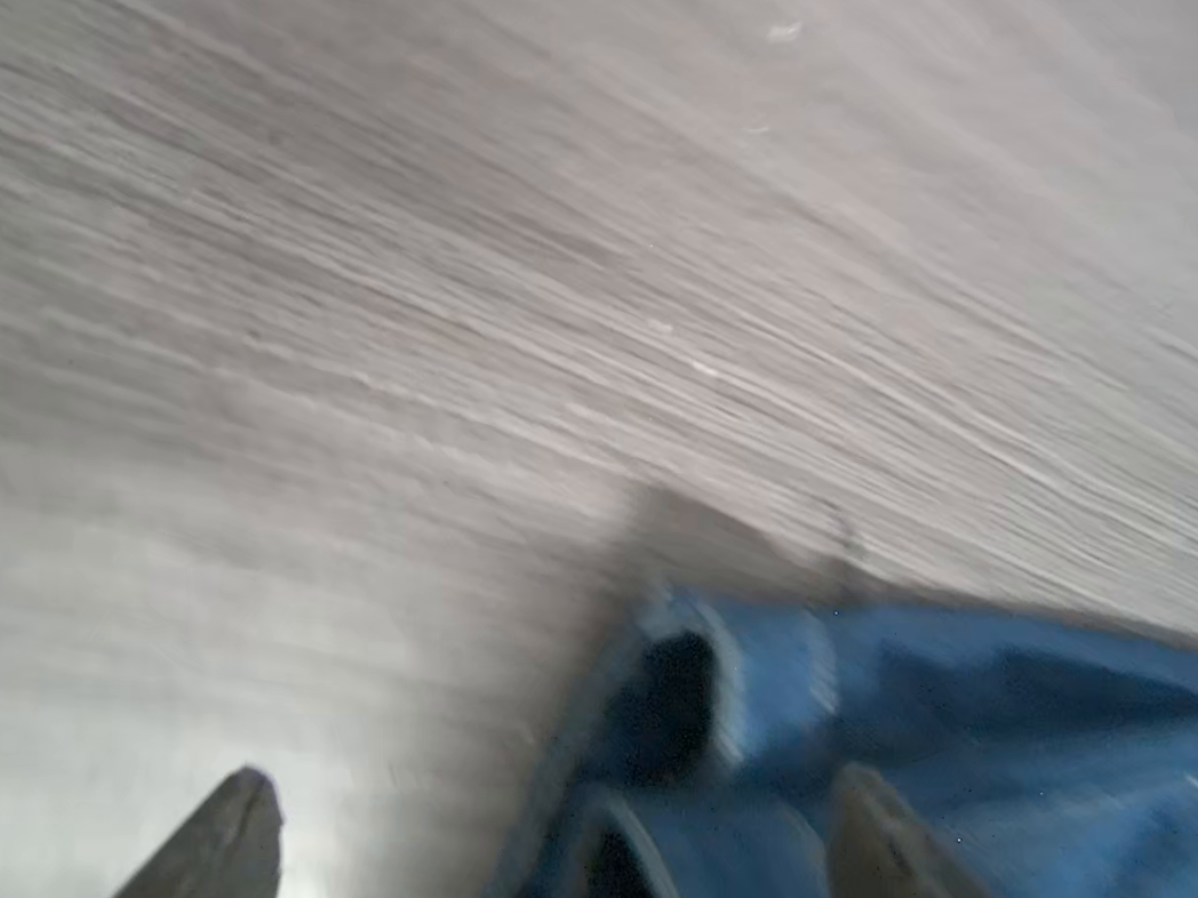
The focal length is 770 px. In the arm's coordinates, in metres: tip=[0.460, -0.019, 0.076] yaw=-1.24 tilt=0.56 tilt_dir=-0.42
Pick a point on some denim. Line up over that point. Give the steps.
Denim: pixel (1080, 798)
Spot straight below the gripper: (405, 640)
Error right in the image ≈ 0.179 m
Error up in the image ≈ -0.059 m
Image right, in the arm's axes = (cos(yaw), sin(yaw)) = (cos(-1.24), sin(-1.24)) = (0.325, -0.946)
Image up, in the arm's axes = (-sin(yaw), cos(yaw)) = (0.946, 0.325)
Move = error right · image right + error up · image up = 0.179 · (0.325, -0.946) + (-0.059) · (0.946, 0.325) = (0.002, -0.189) m
Target = tip + move = (0.460, -0.019) + (0.002, -0.189) = (0.462, -0.208) m
Distance to move = √(0.002² + (-0.189)²) = 0.189 m
Lined up before the move (within 0.02 m)? 0.189 ≥ 0.02, so no
